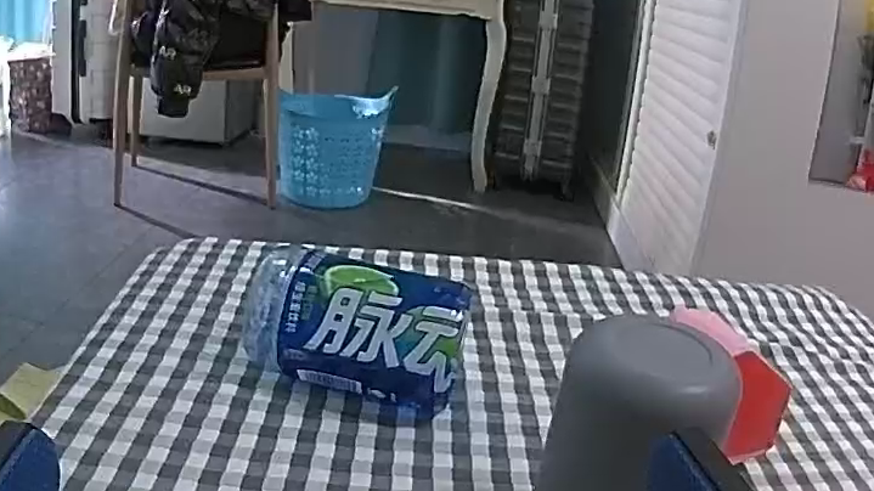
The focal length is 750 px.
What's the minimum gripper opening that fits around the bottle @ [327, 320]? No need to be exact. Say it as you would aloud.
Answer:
seven centimetres
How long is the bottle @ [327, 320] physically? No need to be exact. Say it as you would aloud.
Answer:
eleven centimetres
